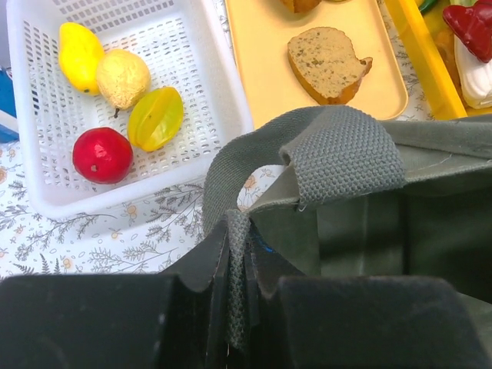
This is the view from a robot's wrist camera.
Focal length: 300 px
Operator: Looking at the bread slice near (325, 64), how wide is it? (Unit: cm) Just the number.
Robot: 11.8
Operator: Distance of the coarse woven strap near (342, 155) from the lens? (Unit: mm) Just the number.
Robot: 100
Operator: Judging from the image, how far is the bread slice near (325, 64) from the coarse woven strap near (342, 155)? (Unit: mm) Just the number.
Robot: 363
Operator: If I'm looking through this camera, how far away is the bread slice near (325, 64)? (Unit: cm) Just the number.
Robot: 41.6
